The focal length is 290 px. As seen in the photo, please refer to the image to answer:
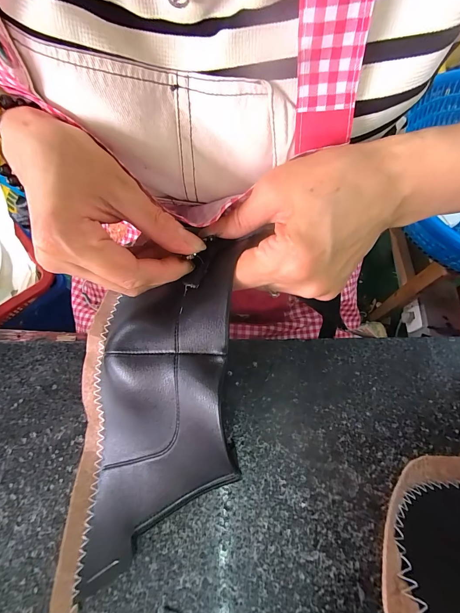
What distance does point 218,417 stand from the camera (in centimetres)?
15.0

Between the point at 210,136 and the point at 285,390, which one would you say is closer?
the point at 210,136

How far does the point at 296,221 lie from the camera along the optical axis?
0.149 metres

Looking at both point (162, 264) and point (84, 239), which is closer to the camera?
point (84, 239)

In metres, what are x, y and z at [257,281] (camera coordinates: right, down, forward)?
(0.015, -0.014, 0.161)

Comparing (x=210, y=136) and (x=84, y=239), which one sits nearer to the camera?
(x=84, y=239)

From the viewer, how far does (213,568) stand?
190 mm

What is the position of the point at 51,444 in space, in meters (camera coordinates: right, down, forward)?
(-0.129, 0.100, 0.214)

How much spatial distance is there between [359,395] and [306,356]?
4.9 cm

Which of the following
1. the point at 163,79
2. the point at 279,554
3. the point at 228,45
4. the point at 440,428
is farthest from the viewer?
the point at 440,428

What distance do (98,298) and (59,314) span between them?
28.9cm

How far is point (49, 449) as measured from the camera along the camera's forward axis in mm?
212

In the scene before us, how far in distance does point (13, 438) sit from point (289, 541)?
0.207m

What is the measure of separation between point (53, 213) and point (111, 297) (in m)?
0.096

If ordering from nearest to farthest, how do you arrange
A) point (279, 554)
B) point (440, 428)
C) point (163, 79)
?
point (163, 79)
point (279, 554)
point (440, 428)

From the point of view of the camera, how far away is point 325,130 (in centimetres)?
16.0

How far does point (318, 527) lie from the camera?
0.649ft

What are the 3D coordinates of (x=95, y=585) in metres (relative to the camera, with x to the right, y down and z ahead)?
(-0.082, 0.171, 0.181)

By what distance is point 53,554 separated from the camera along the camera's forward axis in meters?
0.191

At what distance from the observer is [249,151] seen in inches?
6.96

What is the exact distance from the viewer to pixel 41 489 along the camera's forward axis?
0.668 ft

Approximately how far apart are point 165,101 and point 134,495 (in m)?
0.245

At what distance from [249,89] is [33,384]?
247mm
